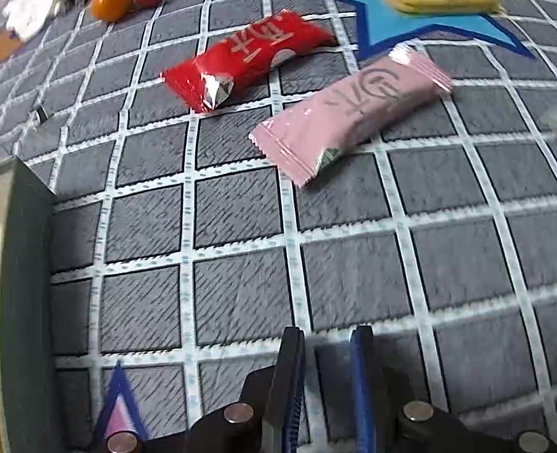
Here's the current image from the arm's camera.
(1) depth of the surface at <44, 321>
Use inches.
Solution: 5.5
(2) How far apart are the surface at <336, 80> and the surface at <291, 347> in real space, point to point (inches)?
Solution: 5.3
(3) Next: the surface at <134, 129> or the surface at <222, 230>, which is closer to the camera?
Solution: surface at <222, 230>
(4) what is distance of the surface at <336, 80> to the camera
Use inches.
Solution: 7.2
